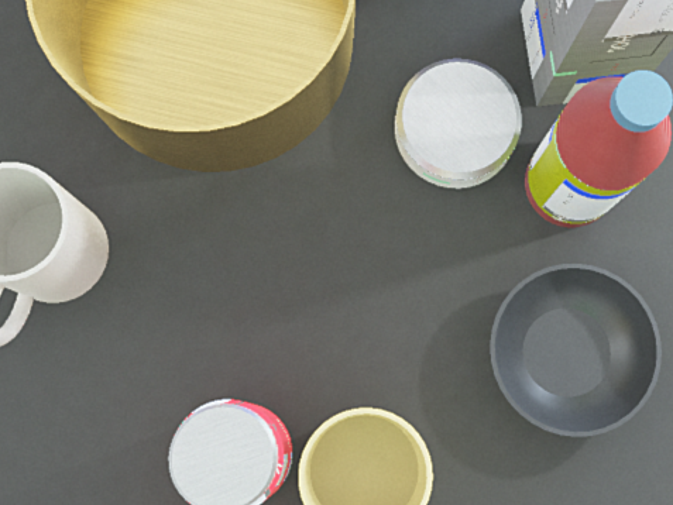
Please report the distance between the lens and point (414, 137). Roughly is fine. approx. 72 centimetres
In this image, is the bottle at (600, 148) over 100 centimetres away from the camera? no
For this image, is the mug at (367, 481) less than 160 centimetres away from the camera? yes
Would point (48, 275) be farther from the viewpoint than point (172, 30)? no
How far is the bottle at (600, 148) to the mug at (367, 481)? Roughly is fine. approx. 27 centimetres
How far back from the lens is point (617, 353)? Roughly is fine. approx. 72 centimetres
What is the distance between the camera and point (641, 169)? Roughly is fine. approx. 60 centimetres
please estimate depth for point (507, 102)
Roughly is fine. approx. 73 centimetres
